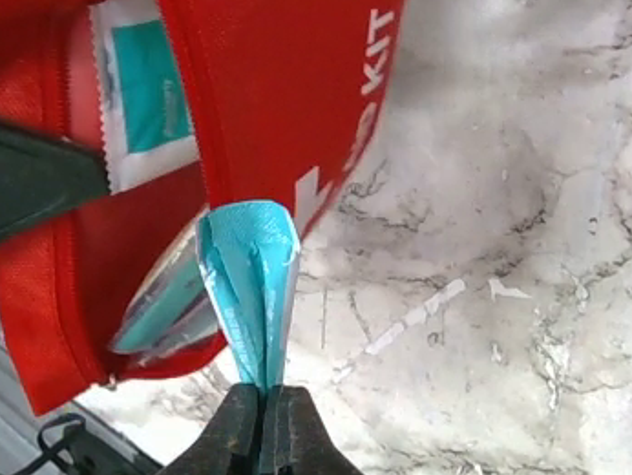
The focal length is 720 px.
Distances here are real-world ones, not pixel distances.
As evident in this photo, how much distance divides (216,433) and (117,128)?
112mm

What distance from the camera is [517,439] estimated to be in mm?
279

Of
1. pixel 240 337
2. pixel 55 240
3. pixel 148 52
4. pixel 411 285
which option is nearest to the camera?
pixel 240 337

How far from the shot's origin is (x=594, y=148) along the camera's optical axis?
0.846 feet

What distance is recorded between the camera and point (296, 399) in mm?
129

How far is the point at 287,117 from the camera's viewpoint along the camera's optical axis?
0.193 meters

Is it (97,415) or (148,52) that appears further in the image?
(97,415)

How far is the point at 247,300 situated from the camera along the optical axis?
0.448 feet

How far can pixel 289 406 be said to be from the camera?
12.3 cm

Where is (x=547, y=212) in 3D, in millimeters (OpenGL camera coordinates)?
(85, 9, -270)

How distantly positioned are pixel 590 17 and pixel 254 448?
214 millimetres

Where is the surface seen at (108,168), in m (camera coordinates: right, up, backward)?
(-0.058, 0.019, -0.201)

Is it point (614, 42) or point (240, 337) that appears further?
point (614, 42)

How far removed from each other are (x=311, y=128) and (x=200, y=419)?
0.275 meters

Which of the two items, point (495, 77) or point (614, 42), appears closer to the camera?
point (614, 42)

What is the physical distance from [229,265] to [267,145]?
6.2cm

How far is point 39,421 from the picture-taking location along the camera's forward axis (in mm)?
581

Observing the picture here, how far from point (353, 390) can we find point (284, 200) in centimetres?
16.2

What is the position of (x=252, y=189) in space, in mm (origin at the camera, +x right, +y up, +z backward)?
(-16, 12, -189)

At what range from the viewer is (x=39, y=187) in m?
0.203

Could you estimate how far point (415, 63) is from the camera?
31.1cm

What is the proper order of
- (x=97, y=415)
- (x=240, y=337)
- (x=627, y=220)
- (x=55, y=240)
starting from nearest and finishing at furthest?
(x=240, y=337) → (x=55, y=240) → (x=627, y=220) → (x=97, y=415)

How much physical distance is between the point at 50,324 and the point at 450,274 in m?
0.160
